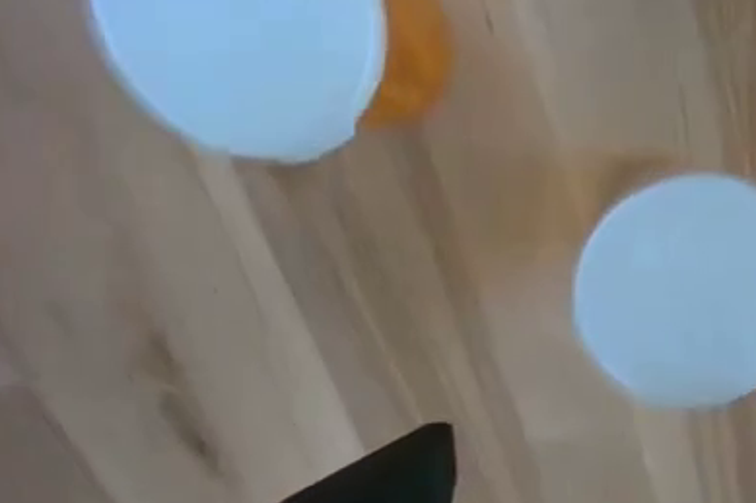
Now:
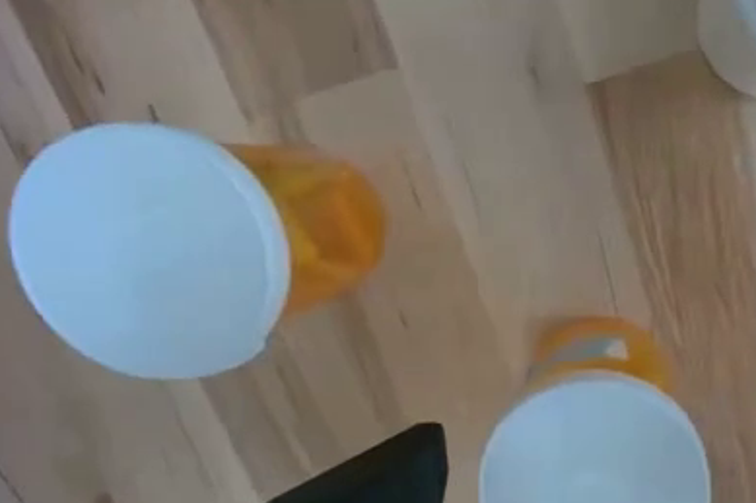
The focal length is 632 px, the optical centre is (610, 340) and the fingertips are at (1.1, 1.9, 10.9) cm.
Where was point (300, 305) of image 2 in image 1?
[373, 118]
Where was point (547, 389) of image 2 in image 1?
[643, 189]
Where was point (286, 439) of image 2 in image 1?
[342, 279]
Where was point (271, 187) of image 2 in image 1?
out of view
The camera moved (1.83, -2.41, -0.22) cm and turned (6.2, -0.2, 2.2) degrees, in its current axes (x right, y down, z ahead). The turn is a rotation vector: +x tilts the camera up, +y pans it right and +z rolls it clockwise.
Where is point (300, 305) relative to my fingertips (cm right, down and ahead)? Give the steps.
Match in image 1: (373, 118)
Lens distortion: small
Without the rotation = (373, 118) rotated by (-6.2, 0.2, -2.2) degrees = (376, 201)
Disparity in y = 201 - 305 = -104 px
Pixels from centre = 201 - 340 = -139 px
Depth = (focal length * move down - pixels from centre * move ahead) / disparity = (632 * (-2.41) - (-139) * (-0.22)) / (-104) = (-1523.12 - 30.58) / (-104) = -1553.7 / (-104) = 14.9 cm
Right of the camera = (x - centre x) * depth / focal length = (300 - 610) * 14.9 / 632 = -7.3 cm
Down from the camera = (y - centre y) * depth / focal length = (305 - 340) * 14.9 / 632 = -0.8 cm
From the fingertips = (right, down, depth) - fingertips = (-7.3, -0.8, 14.9) - (1.1, 1.9, 10.9) = (-8.4, -2.7, 4.0) cm
Between the fingers? no
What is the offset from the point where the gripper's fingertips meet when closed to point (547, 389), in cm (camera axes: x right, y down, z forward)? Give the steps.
Match in image 1: (643, 189)
Lens distortion: small
Without the rotation = (643, 189) rotated by (-6.2, 0.2, -2.2) degrees = (640, 259)
Disparity in y = 259 - 389 = -130 px
Pixels from centre = 259 - 340 = -81 px
Depth = (focal length * move down - pixels from centre * move ahead) / disparity = (632 * (-2.41) - (-81) * (-0.22)) / (-130) = (-1523.12 - 17.82) / (-130) = -1540.94 / (-130) = 11.9 cm
Right of the camera = (x - centre x) * depth / focal length = (547 - 610) * 11.9 / 632 = -1.2 cm
Down from the camera = (y - centre y) * depth / focal length = (389 - 340) * 11.9 / 632 = 0.9 cm
From the fingertips = (right, down, depth) - fingertips = (-1.2, 0.9, 11.9) - (1.1, 1.9, 10.9) = (-2.3, -1.0, 1.0) cm
Between the fingers? maybe
